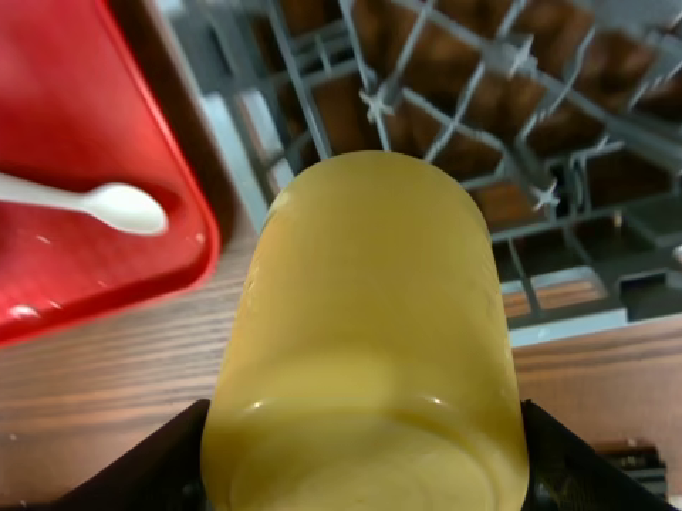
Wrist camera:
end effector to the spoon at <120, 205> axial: 20.9 centimetres
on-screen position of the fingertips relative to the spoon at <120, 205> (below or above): below
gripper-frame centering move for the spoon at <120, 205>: left by 15.8 centimetres, down by 2.3 centimetres
